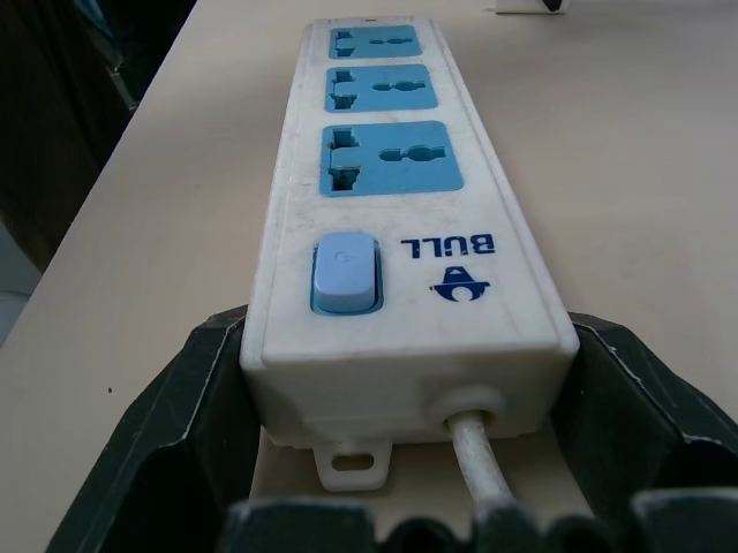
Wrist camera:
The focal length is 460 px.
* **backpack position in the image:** Not found
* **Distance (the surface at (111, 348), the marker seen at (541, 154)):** Not in view
